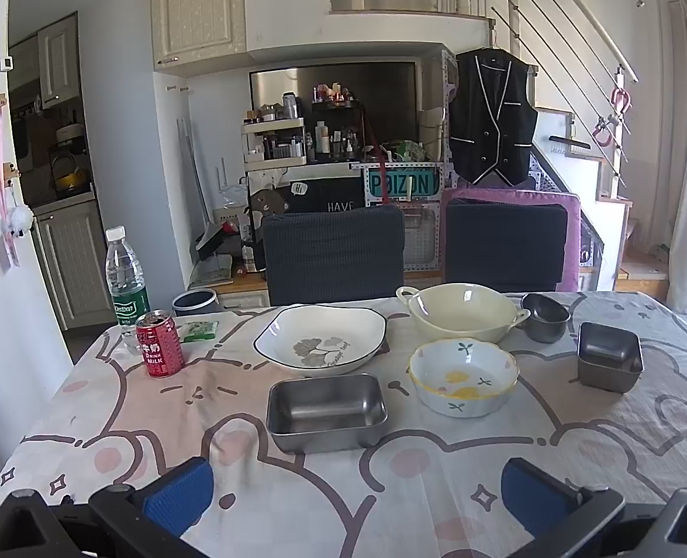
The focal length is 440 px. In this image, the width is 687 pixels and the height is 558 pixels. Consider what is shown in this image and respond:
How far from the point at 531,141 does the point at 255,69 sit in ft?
5.247

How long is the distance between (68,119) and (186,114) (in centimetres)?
73.6

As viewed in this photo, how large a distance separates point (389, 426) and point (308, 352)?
0.222 meters

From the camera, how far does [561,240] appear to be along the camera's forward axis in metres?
1.241

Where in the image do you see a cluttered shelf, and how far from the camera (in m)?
(274, 138), 2.251 m

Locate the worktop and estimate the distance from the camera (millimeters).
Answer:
[476, 483], 413 millimeters

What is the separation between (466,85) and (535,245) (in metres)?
1.140

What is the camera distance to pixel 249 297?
2378 mm

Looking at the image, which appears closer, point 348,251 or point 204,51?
point 348,251

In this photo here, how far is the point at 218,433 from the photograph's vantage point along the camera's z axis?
20.26 inches

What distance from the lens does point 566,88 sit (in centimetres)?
203.5

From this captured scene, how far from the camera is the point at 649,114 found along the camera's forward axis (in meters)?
2.475

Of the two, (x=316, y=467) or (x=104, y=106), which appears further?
(x=104, y=106)

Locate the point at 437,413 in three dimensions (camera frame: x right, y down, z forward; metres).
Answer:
(0.120, 0.170, 0.530)

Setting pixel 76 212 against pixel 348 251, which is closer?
pixel 348 251

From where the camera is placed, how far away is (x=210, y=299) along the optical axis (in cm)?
222.7

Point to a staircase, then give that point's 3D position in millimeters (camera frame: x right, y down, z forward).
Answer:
(587, 126), at (1351, -930, 2110)

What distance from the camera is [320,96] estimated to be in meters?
2.183

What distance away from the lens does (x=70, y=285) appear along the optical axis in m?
2.334

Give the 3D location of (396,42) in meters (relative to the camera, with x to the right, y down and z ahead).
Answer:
(0.249, -1.209, 1.974)
